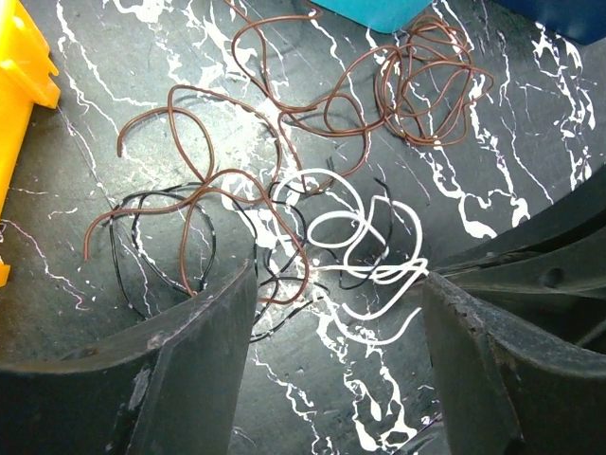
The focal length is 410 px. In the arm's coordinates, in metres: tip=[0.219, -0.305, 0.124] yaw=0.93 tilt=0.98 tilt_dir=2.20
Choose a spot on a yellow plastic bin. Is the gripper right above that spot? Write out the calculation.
Yellow plastic bin: pixel (2, 66)
Where the gripper would land: (265, 267)
Offset right in the picture: about -0.109 m
Offset up in the picture: about 0.073 m
Picture right, in the arm's axes = (cos(yaw), sin(yaw)) = (cos(0.93), sin(0.93)) = (0.598, 0.802)
Picture up, in the arm's axes = (-sin(yaw), cos(yaw)) = (-0.802, 0.598)
Move = offset right * picture right + offset up * picture up = -0.109 * (0.598, 0.802) + 0.073 * (-0.802, 0.598) = (-0.124, -0.044) m
New position = tip + move = (0.219, -0.305) + (-0.124, -0.044) = (0.095, -0.349) m
Distance to move = sqrt((-0.124)^2 + (-0.044)^2) = 0.132 m
Lined up (within 0.02 m)? 0.132 >= 0.02, so no
